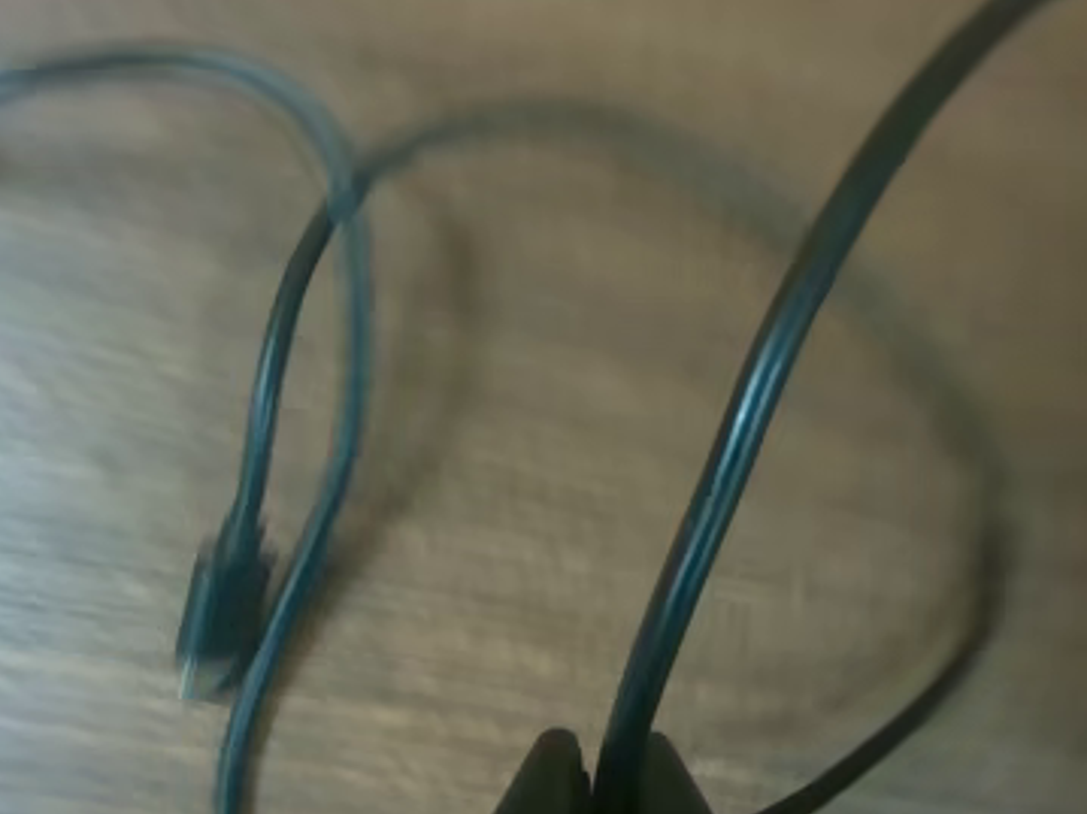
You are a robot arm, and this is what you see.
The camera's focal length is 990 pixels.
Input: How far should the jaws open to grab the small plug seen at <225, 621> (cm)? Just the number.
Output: 1.1
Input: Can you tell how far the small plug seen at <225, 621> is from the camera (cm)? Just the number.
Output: 14.1
